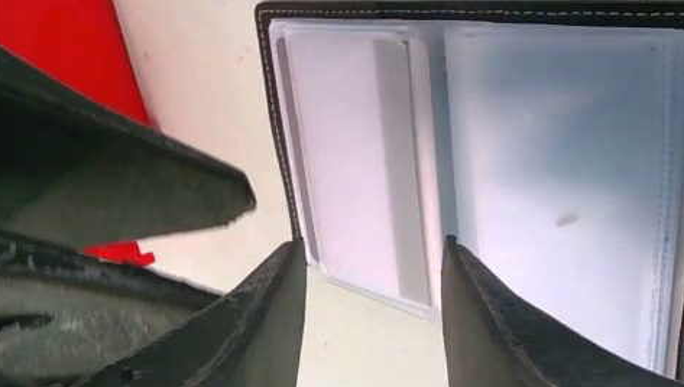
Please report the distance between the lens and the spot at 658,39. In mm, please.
130 millimetres
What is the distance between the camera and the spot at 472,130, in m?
0.17 metres
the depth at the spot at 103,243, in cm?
16 centimetres
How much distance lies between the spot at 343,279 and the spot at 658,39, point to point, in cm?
15 centimetres
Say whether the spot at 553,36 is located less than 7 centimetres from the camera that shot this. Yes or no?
no
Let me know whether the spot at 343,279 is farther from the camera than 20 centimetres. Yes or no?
yes
